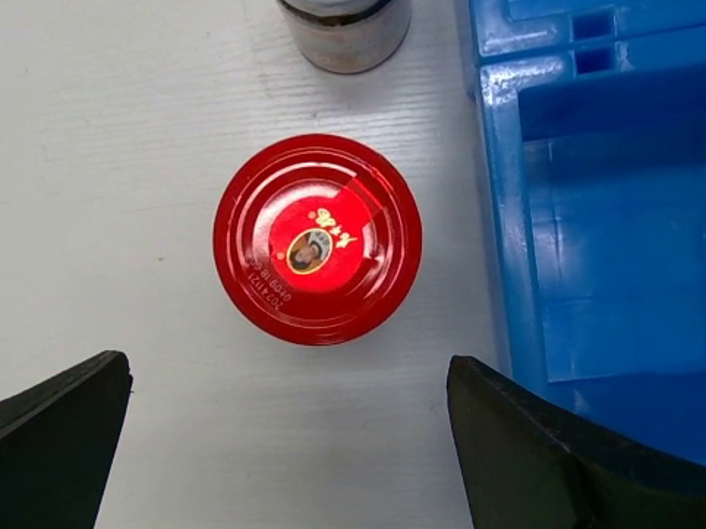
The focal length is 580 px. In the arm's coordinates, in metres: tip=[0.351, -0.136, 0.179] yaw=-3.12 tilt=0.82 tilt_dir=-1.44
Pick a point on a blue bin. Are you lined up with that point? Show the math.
Blue bin: pixel (633, 183)
Where the gripper would land if lowered straight down: (301, 348)
Offset right in the image ≈ 0.149 m
Offset up in the image ≈ 0.068 m
Image right, in the arm's axes = (cos(yaw), sin(yaw)) = (cos(-3.12), sin(-3.12)) = (-1.000, -0.022)
Image up, in the arm's axes = (-sin(yaw), cos(yaw)) = (0.022, -1.000)
Move = offset right · image right + offset up · image up = 0.149 · (-1.000, -0.022) + 0.068 · (0.022, -1.000) = (-0.148, -0.071) m
Target = tip + move = (0.351, -0.136) + (-0.148, -0.071) = (0.203, -0.207) m
Length of the move = √((-0.148)² + (-0.071)²) = 0.164 m
Lined up (within 0.02 m)? 0.164 ≥ 0.02, so no
